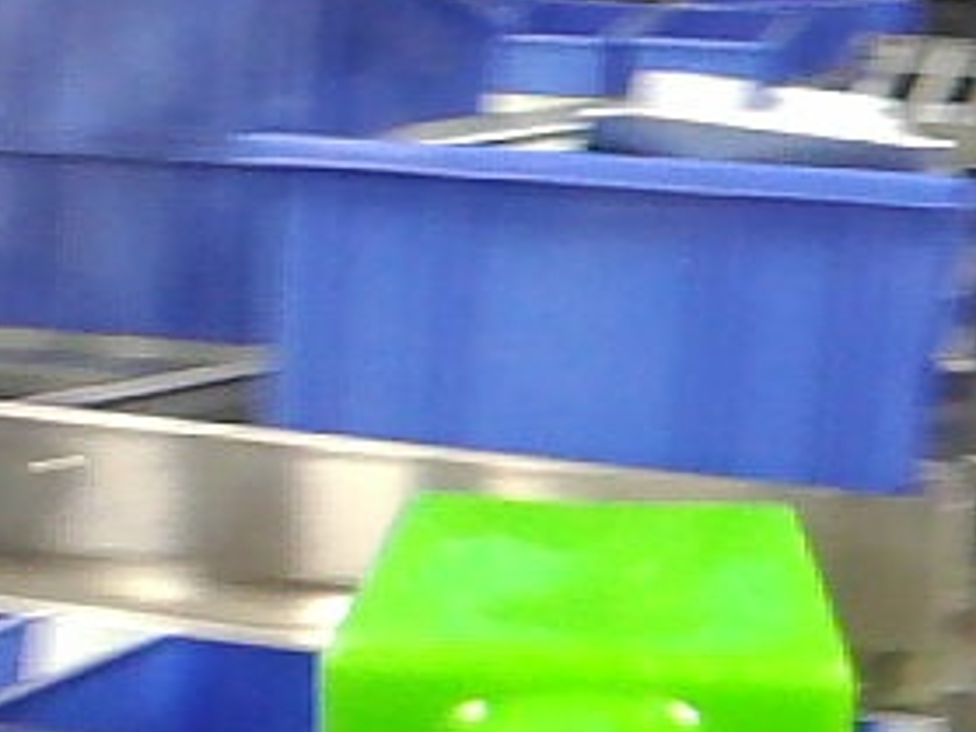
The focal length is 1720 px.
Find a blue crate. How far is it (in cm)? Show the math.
Position in the image: (624, 309)
Opposite edges: (286, 293), (945, 335)
Apparent span = sqrt((945 - 286)**2 + (335 - 293)**2) = 660 px
Real span ~ 33.9 cm
Depth = focal length * real span / apparent span = 1720 * 33.9 / 660 = 88.3 cm
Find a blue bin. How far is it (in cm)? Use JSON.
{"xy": [103, 36], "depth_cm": 113.5}
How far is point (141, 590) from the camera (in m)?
0.908
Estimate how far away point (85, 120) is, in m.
1.146
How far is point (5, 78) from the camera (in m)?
1.155
